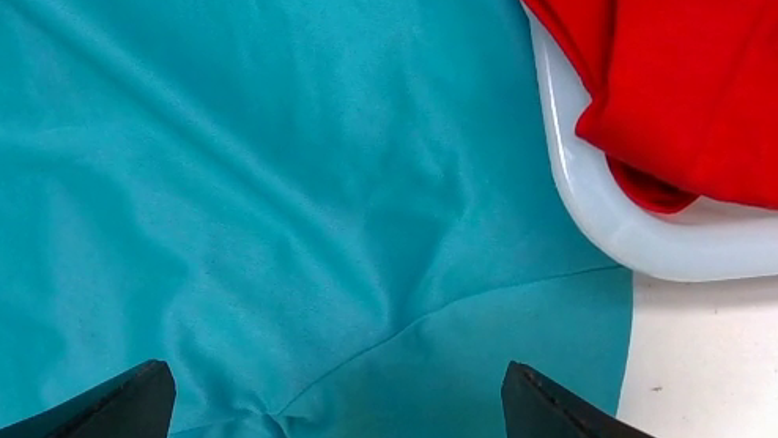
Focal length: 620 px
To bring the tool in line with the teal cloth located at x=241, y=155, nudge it left.
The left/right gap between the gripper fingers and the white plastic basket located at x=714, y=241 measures ten centimetres to the right.
